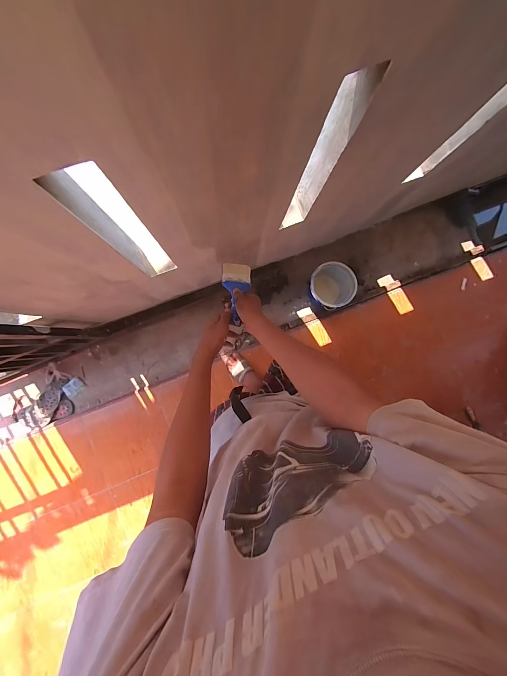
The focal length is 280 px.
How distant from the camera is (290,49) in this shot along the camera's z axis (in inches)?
14.23

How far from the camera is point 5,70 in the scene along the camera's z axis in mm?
277

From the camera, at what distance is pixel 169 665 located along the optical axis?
19.4 cm

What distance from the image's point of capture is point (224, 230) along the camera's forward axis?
0.85 meters

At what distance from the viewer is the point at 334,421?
0.42 m

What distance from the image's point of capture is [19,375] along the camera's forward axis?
1.51 meters

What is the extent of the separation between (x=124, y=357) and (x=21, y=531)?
1107mm

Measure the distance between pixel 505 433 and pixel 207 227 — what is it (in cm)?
193.4

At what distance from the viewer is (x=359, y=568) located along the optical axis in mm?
199

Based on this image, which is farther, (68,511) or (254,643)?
(68,511)

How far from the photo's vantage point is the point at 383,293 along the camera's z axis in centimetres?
161.9

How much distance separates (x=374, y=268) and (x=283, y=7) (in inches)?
60.20

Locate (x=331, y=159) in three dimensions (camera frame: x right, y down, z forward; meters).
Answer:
(0.203, -0.462, 0.723)

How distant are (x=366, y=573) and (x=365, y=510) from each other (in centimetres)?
5.1

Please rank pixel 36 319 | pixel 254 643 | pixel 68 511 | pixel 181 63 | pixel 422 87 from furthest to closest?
1. pixel 68 511
2. pixel 36 319
3. pixel 422 87
4. pixel 181 63
5. pixel 254 643

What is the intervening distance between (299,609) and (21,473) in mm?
1928

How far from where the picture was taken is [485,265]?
1.67 m

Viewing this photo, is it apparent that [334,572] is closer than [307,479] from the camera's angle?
Yes

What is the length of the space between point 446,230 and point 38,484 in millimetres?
2719

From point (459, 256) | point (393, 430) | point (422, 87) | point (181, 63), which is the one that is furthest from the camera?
point (459, 256)

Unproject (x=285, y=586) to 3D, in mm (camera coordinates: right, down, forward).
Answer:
(24, 181, 203)

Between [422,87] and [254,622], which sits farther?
[422,87]

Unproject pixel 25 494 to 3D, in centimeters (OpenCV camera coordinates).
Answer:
(-123.2, 84.8, 151.0)
